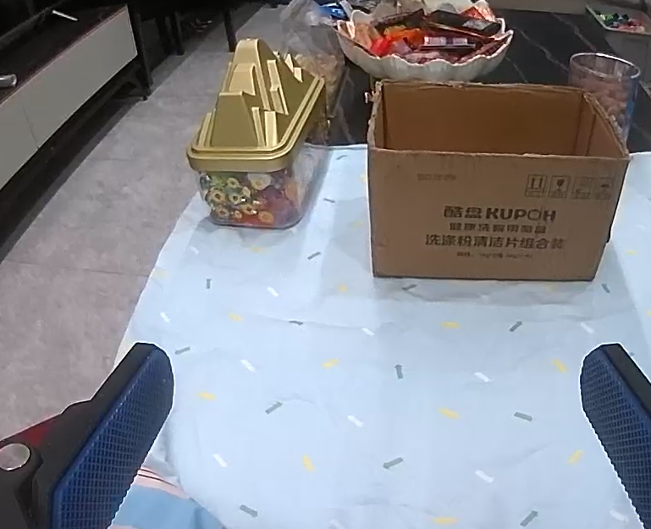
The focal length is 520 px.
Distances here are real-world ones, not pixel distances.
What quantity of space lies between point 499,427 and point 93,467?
1.240 ft

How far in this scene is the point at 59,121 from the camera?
55.80 inches

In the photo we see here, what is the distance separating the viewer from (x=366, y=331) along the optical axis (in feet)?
1.59

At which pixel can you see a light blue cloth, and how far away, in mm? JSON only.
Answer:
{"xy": [426, 390], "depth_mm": 432}

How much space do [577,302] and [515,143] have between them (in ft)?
0.65

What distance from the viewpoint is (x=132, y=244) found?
1.27 meters

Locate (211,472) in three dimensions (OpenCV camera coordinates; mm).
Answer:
(-95, 170, 395)

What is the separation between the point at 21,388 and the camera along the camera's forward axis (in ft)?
3.15

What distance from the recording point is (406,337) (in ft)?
1.56

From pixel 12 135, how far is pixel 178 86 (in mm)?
887

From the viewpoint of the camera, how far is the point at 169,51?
2.22 m

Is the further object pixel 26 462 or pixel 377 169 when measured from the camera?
pixel 377 169

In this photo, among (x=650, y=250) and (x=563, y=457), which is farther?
(x=650, y=250)

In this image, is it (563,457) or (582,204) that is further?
(582,204)

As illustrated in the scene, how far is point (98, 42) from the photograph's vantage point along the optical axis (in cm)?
152.3

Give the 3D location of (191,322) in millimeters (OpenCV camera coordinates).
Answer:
(-135, 60, 514)

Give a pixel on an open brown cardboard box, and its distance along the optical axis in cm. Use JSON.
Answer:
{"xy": [495, 183], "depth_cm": 42.8}

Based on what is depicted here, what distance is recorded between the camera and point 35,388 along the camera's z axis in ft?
3.17

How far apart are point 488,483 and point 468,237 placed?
22.7cm

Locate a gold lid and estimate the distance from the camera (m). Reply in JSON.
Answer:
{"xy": [256, 153], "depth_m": 0.542}
